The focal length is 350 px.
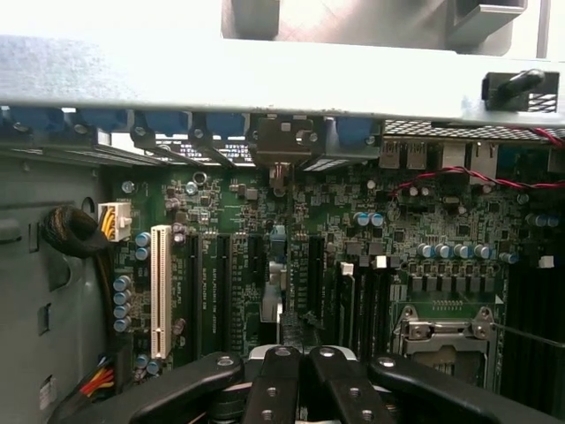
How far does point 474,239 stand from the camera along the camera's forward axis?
24.2cm

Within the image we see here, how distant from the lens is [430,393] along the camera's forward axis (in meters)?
0.08

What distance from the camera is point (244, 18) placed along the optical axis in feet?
0.73

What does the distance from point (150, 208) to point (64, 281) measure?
67mm

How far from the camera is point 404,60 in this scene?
82 mm

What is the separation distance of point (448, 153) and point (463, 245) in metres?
0.07

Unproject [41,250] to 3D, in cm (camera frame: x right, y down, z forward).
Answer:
(-11.9, 1.7, 16.9)

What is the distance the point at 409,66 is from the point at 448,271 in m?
0.20

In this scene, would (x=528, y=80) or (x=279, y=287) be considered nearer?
(x=528, y=80)

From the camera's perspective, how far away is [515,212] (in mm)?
242

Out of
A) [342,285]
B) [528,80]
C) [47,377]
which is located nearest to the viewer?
[528,80]

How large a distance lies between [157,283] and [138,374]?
0.212 feet

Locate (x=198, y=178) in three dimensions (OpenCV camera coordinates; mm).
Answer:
(-56, -25, 231)

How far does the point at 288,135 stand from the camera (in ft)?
0.40

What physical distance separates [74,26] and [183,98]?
0.22m

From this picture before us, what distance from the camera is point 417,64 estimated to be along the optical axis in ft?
0.27

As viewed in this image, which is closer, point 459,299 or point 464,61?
point 464,61

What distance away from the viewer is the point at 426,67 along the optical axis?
8.3 centimetres

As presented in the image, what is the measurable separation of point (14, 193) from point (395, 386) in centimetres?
16.8

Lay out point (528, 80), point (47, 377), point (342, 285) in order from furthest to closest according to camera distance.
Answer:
point (342, 285), point (47, 377), point (528, 80)

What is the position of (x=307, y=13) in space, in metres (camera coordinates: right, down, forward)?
(0.018, -0.142, 0.242)

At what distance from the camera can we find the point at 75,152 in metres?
0.14

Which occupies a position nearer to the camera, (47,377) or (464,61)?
(464,61)
